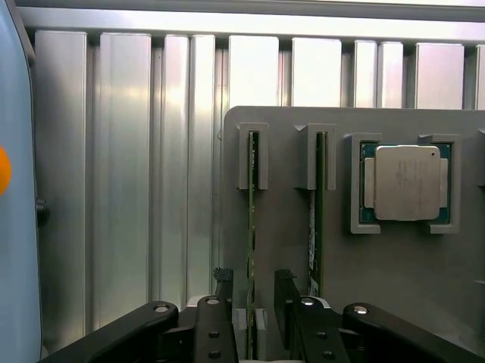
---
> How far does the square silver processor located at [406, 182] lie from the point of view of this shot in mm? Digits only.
168
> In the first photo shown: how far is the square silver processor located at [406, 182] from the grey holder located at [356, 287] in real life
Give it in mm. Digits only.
70
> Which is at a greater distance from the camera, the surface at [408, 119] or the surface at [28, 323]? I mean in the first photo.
surface at [408, 119]
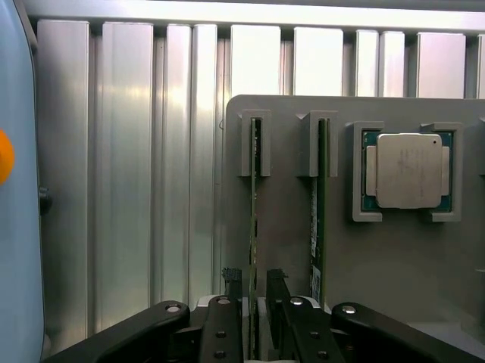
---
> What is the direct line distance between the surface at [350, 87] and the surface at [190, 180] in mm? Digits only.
118
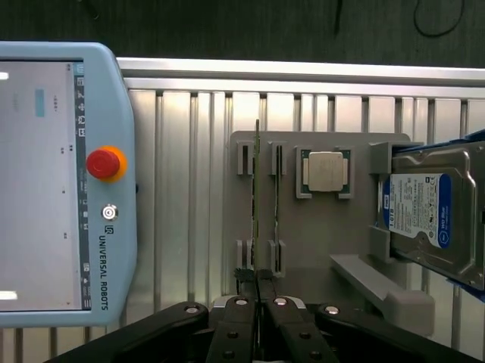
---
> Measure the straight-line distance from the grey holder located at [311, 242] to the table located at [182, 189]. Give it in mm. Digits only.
160
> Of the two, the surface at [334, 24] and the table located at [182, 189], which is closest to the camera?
table located at [182, 189]
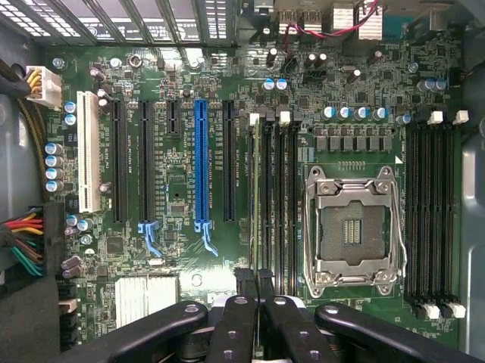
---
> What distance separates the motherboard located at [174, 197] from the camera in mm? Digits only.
227
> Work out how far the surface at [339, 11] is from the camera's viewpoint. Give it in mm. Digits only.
201
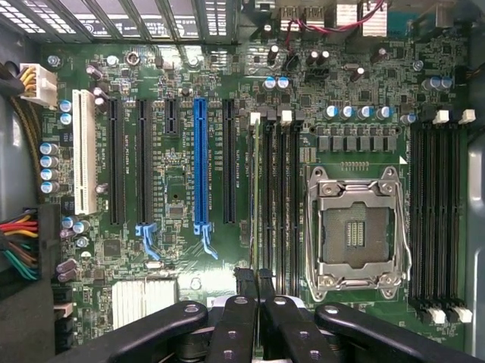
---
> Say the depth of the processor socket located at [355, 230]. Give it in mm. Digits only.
226
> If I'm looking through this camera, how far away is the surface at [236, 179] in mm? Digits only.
222
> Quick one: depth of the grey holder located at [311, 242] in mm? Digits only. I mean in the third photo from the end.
341
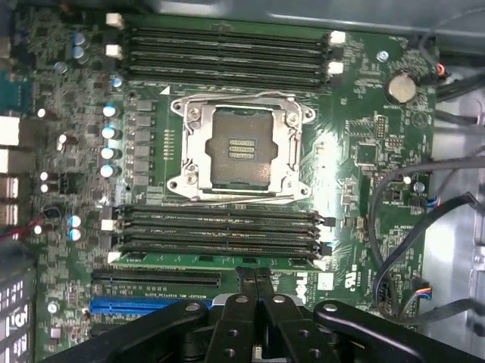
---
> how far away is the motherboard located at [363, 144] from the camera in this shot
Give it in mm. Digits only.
219
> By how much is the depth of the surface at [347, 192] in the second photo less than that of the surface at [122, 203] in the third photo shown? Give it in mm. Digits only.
125
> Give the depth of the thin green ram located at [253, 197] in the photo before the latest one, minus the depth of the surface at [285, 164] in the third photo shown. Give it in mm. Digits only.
-119
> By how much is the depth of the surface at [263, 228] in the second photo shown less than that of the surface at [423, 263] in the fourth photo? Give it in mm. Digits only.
51
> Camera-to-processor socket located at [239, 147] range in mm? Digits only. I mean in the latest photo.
212
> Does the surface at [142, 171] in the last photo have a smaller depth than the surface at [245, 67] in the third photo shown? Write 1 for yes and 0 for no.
1
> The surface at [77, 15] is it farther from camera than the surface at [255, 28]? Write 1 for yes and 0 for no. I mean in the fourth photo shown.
0
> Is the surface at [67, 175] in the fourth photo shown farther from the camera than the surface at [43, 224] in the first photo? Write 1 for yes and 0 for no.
1
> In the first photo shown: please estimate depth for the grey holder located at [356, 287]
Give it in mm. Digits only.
183
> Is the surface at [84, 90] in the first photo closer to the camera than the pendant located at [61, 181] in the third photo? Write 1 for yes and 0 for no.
1
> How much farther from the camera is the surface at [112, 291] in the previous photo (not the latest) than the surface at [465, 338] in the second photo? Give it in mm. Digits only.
37
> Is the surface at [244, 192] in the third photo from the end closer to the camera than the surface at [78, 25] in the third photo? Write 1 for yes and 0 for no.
1
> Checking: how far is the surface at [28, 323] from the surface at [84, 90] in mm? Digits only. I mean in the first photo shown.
135
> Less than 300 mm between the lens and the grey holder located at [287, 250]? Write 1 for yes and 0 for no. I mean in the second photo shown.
1
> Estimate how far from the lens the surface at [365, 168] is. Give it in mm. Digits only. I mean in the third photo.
342
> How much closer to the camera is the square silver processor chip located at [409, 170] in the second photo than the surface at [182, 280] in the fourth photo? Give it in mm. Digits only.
60
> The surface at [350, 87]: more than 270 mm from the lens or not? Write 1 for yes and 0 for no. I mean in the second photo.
0
